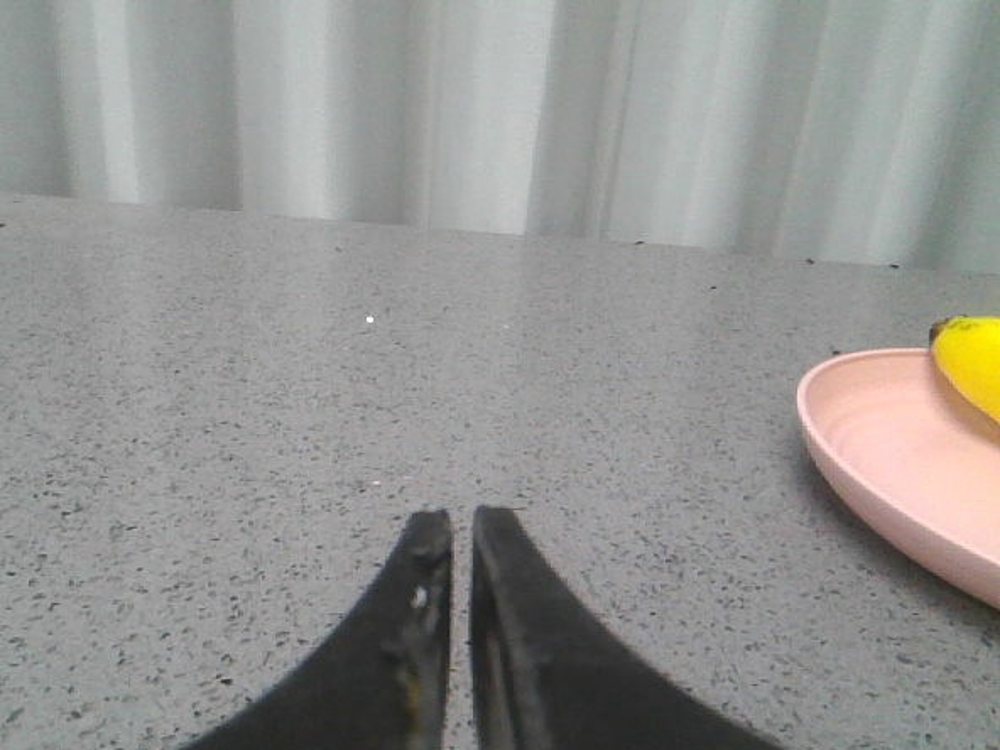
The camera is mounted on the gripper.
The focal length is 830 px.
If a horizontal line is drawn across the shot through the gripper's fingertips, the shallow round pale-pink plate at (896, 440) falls above it.
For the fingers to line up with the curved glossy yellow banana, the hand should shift 9 in right.
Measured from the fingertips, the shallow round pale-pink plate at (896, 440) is 12 in away.
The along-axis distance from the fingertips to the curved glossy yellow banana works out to 10 in.
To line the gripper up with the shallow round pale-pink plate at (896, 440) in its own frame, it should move 7 in right and 3 in down.
